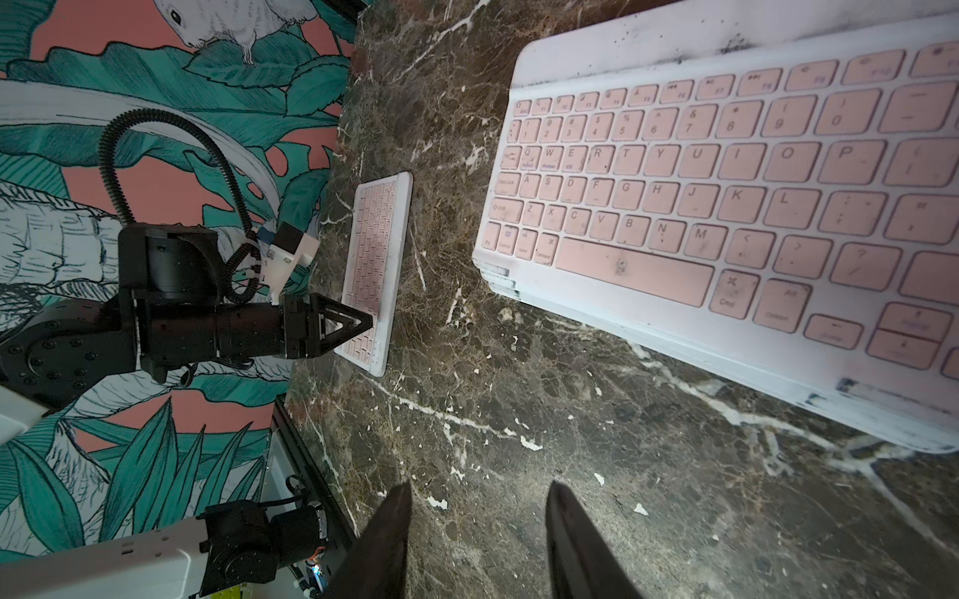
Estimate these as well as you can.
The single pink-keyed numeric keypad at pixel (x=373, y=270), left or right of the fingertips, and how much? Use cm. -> left by 14.1 centimetres
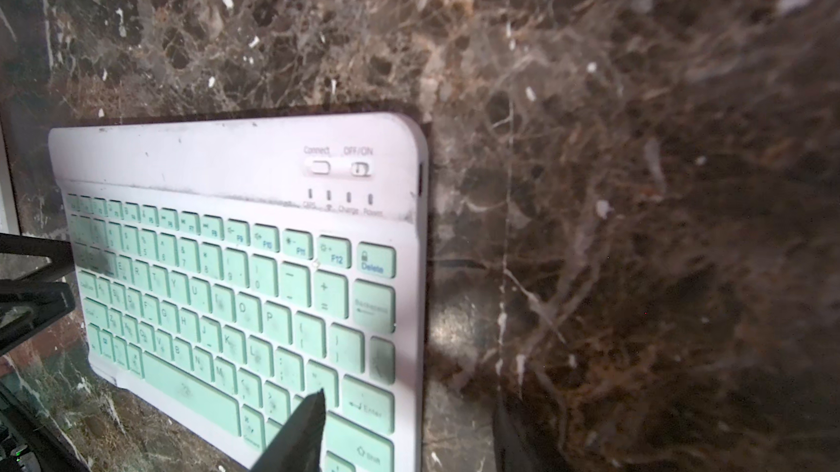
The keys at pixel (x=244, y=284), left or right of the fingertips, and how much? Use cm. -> left by 6.5 centimetres
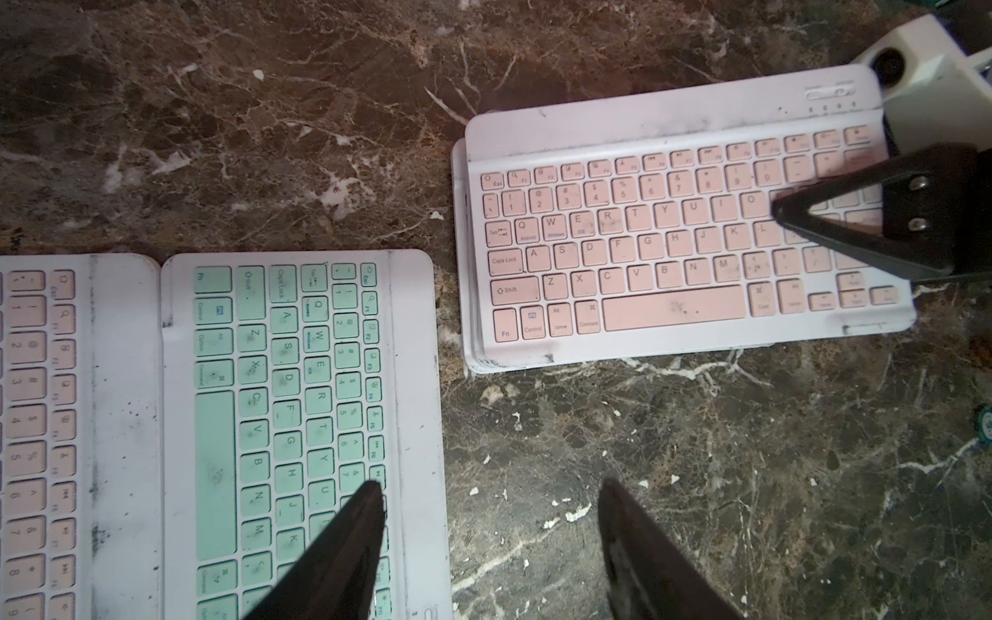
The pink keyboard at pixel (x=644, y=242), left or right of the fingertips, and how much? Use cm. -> right by 9.5 centimetres
